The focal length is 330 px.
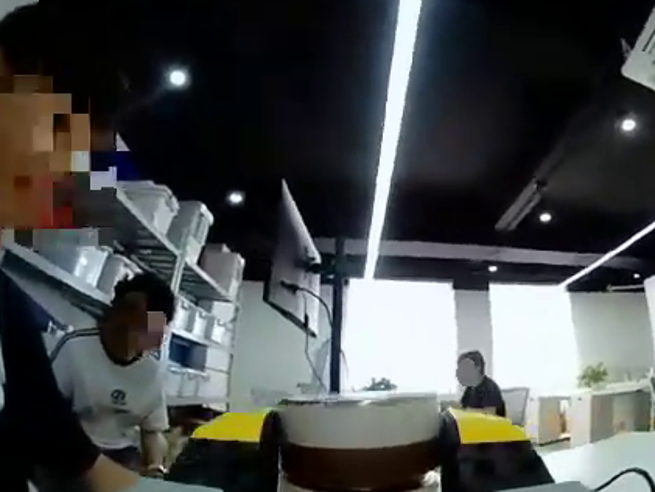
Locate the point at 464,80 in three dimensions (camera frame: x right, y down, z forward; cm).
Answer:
(96.9, -123.2, 204.0)

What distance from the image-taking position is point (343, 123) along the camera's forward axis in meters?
2.594

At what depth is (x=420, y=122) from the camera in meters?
2.501

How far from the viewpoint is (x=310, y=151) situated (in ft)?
9.633

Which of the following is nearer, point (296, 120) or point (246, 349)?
point (296, 120)

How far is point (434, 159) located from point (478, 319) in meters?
2.709

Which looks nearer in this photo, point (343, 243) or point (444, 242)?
point (343, 243)

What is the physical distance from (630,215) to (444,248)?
2.698 meters

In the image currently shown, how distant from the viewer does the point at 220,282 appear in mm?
3186

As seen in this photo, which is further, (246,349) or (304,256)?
(246,349)

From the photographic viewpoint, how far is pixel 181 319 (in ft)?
7.766

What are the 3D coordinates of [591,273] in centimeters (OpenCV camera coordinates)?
(443.7, 39.5, 422.5)

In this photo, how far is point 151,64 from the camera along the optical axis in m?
2.040

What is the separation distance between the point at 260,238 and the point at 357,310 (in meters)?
1.670

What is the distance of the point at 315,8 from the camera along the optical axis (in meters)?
1.687

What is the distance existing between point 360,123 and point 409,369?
319.6cm

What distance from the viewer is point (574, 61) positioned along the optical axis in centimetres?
157.0

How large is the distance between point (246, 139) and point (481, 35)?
2.121 m

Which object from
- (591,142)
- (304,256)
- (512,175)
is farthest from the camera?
(512,175)

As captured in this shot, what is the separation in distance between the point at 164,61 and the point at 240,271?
2223mm

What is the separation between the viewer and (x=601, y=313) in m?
4.049

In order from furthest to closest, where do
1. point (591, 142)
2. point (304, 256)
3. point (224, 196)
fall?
point (224, 196)
point (591, 142)
point (304, 256)

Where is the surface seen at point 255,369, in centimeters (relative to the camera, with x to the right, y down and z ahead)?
(-98.5, 164.5, 413.9)
